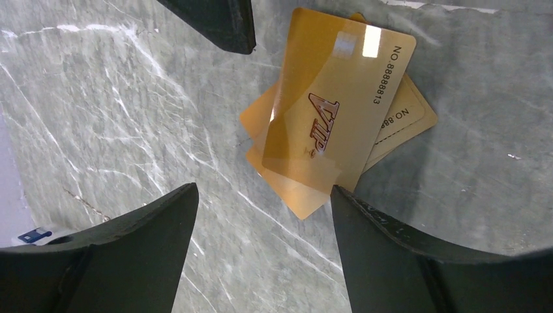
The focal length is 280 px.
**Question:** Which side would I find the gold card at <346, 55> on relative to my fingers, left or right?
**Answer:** right

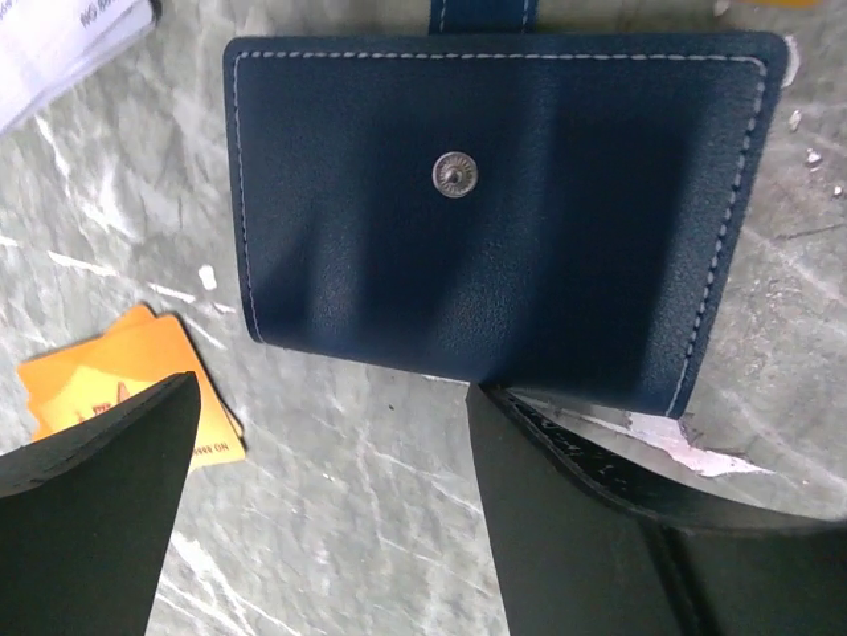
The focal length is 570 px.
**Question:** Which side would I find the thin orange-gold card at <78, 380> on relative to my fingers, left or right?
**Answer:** left

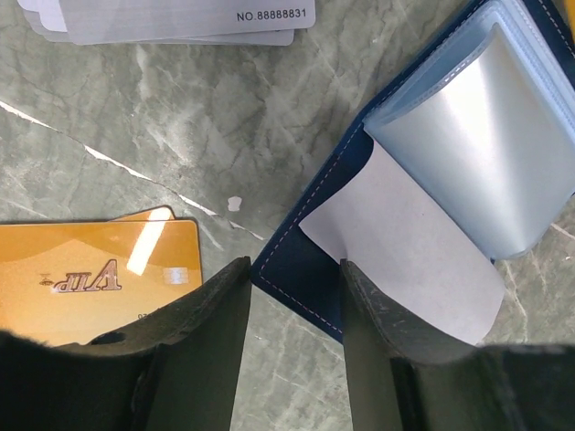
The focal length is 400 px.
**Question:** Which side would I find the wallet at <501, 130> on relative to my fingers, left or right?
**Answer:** right

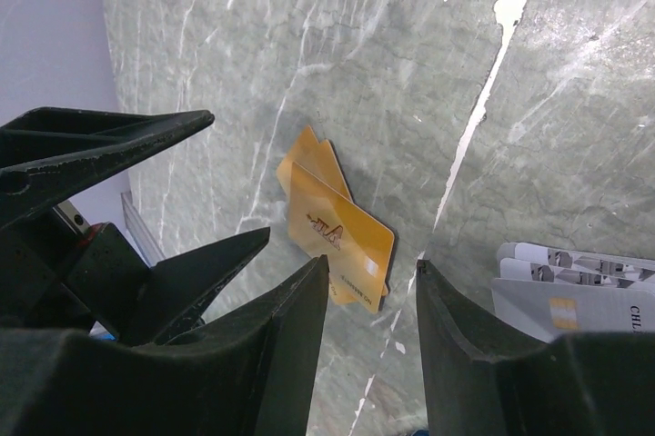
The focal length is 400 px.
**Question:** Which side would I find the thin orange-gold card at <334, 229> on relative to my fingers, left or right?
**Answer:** left

